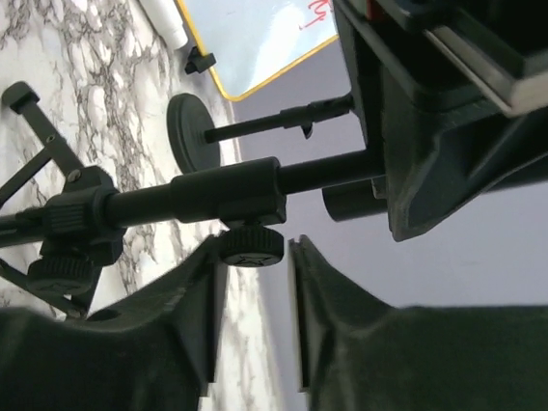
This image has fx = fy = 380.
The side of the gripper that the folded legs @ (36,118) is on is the left.
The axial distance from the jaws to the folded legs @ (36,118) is 72 millimetres.
